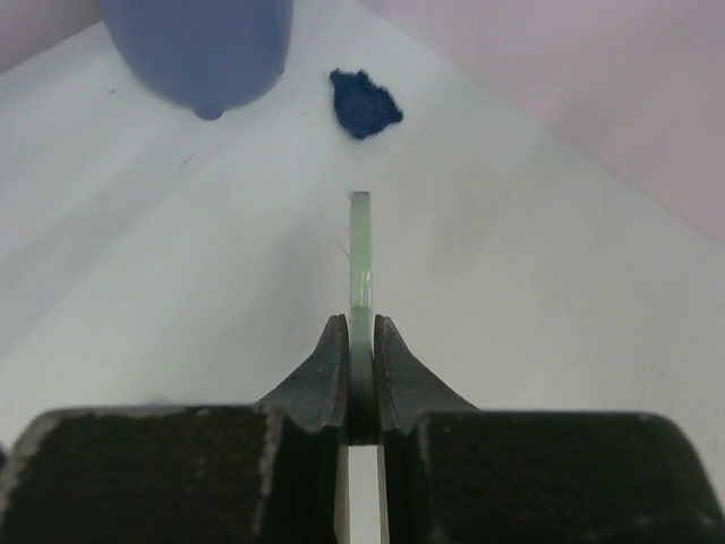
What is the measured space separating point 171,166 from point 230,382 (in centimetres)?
26.3

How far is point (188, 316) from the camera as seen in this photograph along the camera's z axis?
1.464ft

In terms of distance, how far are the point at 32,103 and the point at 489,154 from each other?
0.566 m

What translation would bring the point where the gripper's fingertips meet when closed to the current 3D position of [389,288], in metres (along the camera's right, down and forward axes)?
(0.025, -0.002, 0.344)

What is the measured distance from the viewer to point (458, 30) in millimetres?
611

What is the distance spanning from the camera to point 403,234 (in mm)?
524

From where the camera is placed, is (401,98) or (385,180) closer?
(385,180)

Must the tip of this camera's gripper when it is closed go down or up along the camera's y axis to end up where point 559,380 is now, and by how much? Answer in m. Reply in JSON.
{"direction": "down", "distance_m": 0.098}

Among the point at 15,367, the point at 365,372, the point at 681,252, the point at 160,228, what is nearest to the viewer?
the point at 365,372

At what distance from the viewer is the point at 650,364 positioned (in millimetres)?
507

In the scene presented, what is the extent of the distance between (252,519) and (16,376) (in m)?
0.491

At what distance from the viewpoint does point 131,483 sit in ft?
0.104

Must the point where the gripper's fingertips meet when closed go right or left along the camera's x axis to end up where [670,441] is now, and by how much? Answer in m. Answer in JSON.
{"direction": "right", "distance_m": 0.026}

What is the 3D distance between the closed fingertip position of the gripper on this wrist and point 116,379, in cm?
36.2

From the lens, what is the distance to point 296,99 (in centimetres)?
58.1

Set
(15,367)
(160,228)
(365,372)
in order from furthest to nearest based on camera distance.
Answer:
(160,228) → (15,367) → (365,372)

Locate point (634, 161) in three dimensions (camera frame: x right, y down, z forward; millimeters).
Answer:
(357, -152, 586)

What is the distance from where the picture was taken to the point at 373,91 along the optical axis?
0.598m

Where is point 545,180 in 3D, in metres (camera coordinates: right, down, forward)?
(0.239, -0.126, 0.592)

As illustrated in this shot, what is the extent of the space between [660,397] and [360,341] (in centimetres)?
51.6

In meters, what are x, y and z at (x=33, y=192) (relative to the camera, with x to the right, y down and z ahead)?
(-0.361, -0.089, 0.473)

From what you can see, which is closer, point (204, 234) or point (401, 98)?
point (204, 234)

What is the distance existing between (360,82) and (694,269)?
1.661 feet

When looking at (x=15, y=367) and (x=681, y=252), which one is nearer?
(x=15, y=367)

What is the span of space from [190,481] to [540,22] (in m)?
0.642

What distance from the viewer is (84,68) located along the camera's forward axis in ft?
1.795

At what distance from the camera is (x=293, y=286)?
477 mm
